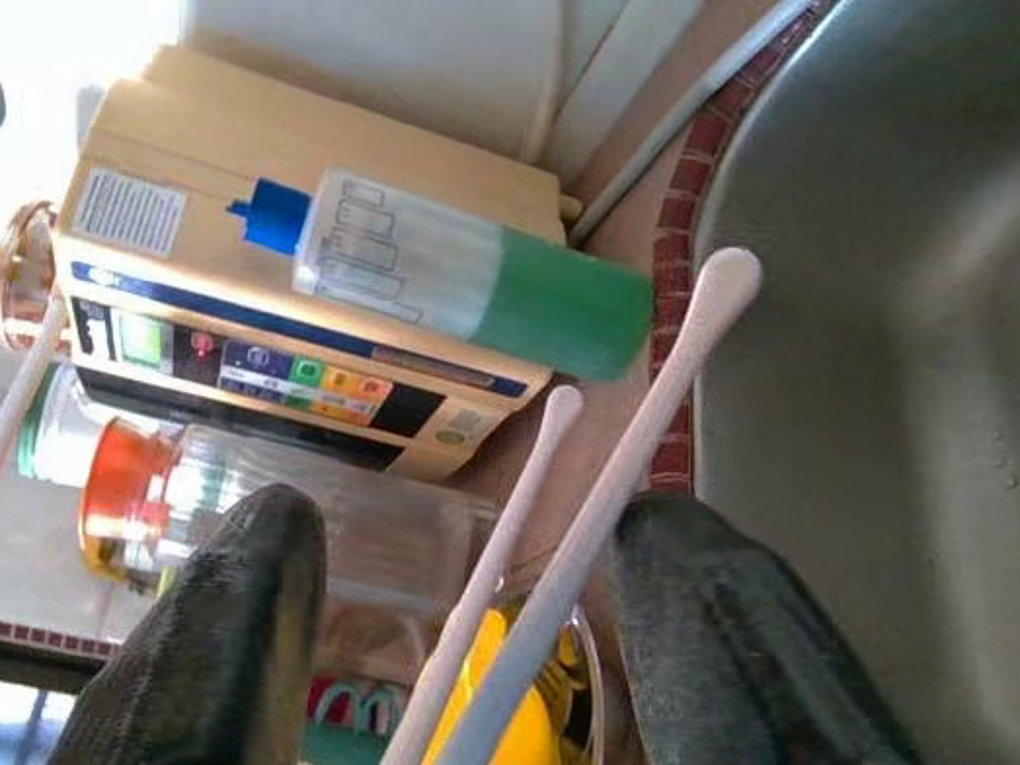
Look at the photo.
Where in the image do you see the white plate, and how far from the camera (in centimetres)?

I can't find the white plate in this picture.

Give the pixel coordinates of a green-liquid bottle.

461,262

